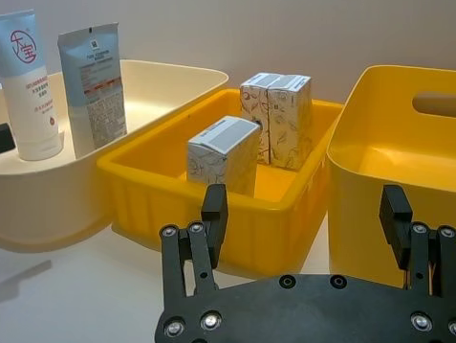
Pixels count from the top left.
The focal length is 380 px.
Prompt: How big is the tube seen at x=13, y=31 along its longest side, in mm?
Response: ~173 mm.

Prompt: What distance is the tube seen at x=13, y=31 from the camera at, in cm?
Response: ~41.8 cm.

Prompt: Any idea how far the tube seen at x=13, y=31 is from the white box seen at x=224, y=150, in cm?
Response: ~31.9 cm.

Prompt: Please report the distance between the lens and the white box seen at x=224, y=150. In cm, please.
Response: ~27.9 cm.

